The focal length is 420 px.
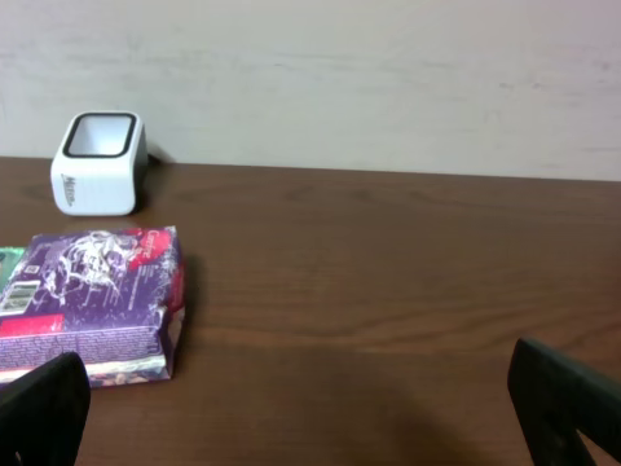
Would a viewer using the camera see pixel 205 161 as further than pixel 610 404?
Yes

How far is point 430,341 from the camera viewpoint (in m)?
0.334

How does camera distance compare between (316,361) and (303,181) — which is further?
(303,181)

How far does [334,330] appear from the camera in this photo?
13.25 inches

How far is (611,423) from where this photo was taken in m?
0.068

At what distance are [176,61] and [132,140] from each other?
0.455ft

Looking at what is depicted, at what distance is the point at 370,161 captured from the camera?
2.015 feet

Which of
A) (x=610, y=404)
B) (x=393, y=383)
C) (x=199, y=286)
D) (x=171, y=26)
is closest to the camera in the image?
(x=610, y=404)

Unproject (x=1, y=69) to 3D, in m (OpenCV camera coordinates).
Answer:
(-0.411, -0.218, 0.532)

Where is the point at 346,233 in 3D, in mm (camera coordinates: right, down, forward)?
(39, 1, 465)

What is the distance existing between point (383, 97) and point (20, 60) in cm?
48.4

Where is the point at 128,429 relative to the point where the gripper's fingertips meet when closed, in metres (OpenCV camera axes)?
(-0.107, 0.087, 0.157)

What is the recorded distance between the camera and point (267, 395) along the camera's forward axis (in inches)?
11.07

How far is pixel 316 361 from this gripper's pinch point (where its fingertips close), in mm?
223

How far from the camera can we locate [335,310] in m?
0.358

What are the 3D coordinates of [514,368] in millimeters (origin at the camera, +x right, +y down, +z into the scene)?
(45, 30, 95)

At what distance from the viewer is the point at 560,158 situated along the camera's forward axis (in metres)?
0.621

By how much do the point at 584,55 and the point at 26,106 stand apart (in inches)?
29.35

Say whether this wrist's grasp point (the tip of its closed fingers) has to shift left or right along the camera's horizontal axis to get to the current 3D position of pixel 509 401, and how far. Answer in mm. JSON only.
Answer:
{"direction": "right", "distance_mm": 140}

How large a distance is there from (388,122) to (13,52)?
50.6cm

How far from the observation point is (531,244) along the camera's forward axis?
471 mm

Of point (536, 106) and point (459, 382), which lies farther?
point (536, 106)

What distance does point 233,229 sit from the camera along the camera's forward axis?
0.457 meters

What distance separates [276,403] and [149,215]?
287 mm

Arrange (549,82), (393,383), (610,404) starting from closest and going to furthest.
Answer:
(610,404)
(393,383)
(549,82)

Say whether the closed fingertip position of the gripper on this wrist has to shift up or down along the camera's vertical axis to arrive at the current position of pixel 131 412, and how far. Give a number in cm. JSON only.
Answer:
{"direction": "down", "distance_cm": 8.0}

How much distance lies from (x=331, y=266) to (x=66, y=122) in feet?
1.443
